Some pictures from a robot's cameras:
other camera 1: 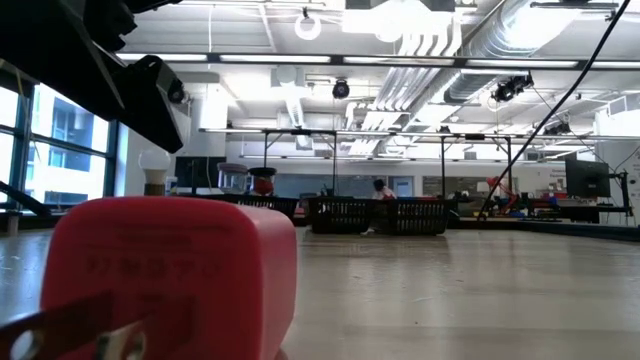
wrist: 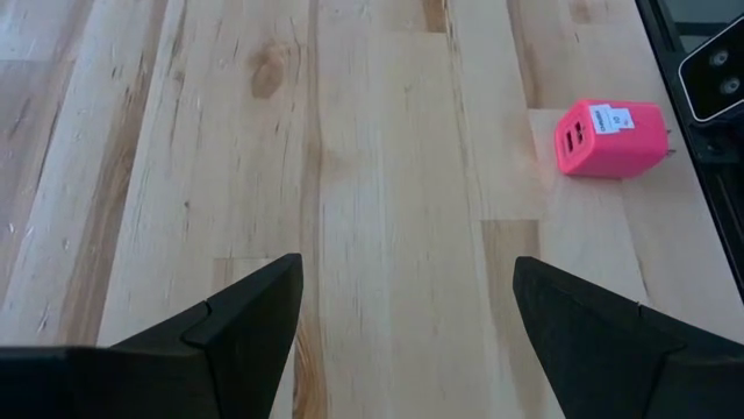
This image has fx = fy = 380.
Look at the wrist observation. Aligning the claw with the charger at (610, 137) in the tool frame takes 106 millimeters to the right and 27 millimeters up.
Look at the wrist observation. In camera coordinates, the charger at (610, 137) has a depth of 184 millimeters.
